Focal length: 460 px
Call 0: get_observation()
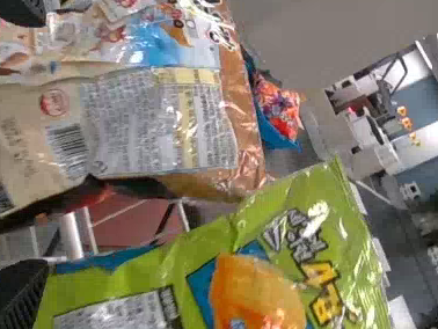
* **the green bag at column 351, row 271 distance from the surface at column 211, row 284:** 7cm.
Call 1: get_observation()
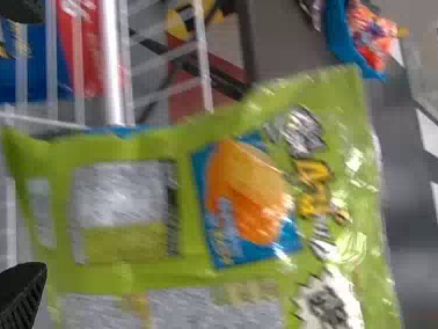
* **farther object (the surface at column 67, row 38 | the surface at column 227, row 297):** The surface at column 67, row 38.
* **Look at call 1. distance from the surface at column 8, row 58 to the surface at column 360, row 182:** 28cm.
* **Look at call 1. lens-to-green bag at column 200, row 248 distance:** 24cm.
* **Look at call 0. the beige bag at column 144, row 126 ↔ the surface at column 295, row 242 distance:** 10cm.
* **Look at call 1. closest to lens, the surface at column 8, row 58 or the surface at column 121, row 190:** The surface at column 121, row 190.
